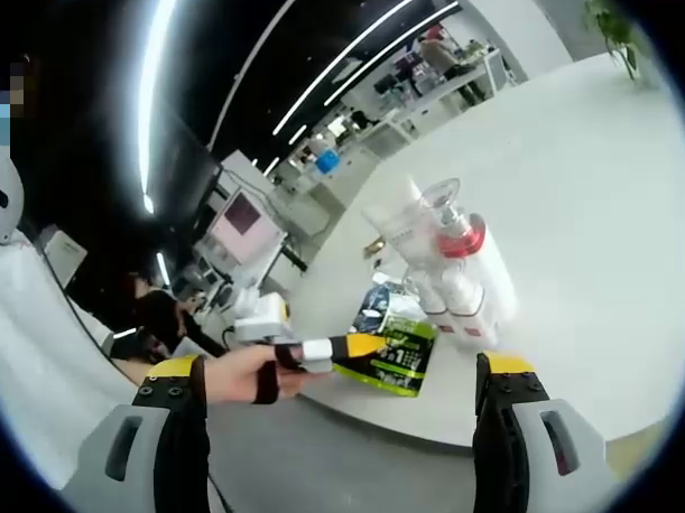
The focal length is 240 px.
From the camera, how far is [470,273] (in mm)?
164

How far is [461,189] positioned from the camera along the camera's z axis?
0.462 metres

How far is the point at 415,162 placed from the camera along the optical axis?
2.705 ft

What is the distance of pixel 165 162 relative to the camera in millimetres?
639

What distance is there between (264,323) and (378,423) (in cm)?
18.7

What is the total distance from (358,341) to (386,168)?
3.269 ft

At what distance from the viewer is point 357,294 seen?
0.486 m

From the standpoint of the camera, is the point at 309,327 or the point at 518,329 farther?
the point at 309,327

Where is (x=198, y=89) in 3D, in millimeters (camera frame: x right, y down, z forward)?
(-1865, -2191, 2085)

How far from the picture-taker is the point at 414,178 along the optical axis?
0.714 metres

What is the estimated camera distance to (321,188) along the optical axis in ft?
12.189

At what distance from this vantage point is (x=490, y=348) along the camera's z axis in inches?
7.66

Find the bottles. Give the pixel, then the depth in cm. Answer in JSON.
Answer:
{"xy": [454, 266], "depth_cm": 16.6}

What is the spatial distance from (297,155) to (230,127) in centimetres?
177.2

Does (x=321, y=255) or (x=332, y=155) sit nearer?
(x=321, y=255)

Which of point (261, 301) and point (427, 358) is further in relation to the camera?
point (261, 301)

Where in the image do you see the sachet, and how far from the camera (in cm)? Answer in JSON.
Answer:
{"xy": [392, 350], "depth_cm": 27.2}

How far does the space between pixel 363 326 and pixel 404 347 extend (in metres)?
0.063

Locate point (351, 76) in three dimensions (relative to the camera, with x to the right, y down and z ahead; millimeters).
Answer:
(223, -4106, 4273)
